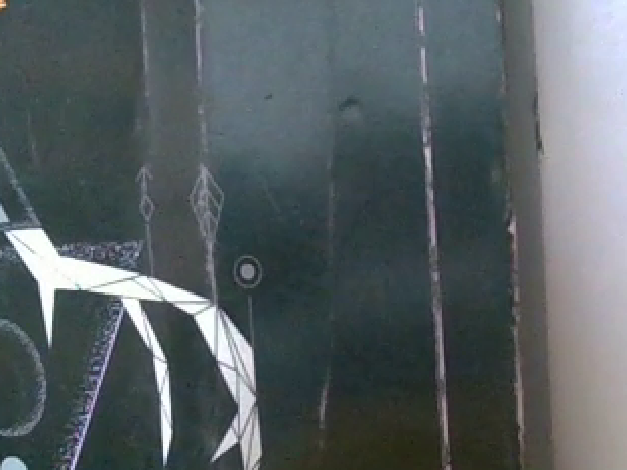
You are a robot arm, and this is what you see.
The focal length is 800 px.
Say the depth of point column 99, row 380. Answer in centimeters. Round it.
10 centimeters
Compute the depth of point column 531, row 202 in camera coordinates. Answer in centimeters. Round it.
8 centimeters
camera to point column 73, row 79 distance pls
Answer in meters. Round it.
0.10 meters
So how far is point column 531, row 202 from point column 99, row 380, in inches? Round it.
2 inches
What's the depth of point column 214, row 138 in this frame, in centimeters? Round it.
9 centimeters
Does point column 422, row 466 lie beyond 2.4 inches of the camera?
Yes
